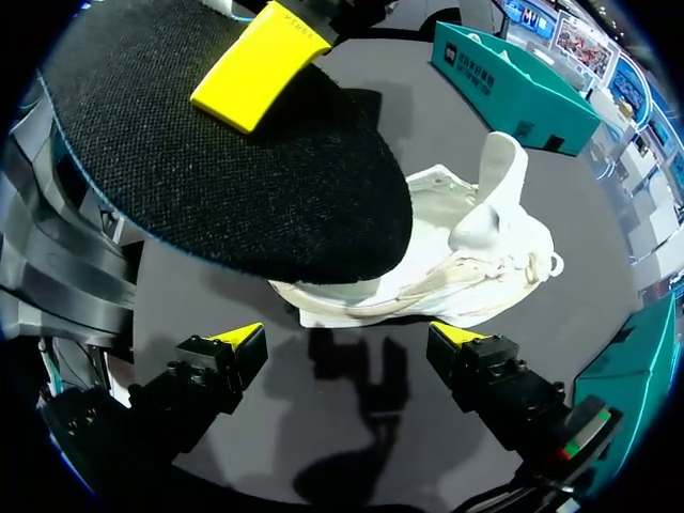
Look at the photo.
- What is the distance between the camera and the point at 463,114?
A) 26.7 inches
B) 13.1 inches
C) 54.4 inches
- B
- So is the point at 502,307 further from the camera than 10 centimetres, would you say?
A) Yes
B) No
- A
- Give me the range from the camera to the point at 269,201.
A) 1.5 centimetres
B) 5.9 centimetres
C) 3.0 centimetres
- B
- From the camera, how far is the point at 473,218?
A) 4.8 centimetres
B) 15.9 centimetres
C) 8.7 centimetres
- C
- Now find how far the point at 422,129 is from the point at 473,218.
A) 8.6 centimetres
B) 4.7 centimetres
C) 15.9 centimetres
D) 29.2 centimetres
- D
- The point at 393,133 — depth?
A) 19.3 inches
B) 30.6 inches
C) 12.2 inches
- C
